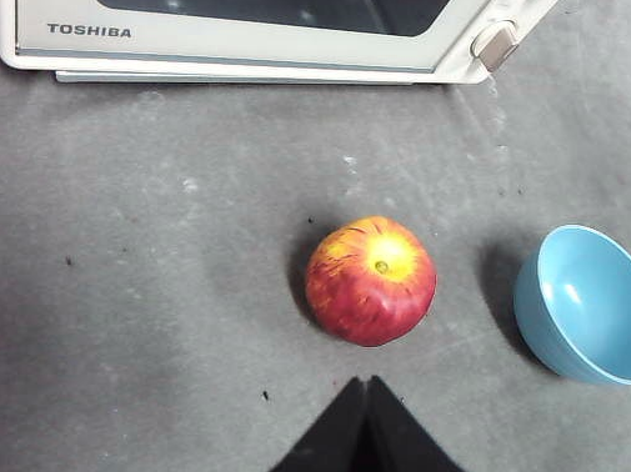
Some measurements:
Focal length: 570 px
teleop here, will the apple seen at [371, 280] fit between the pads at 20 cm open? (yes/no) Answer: yes
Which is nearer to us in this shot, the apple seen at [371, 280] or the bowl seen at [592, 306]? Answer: the apple
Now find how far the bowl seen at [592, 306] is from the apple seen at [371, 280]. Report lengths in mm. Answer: approximately 239 mm
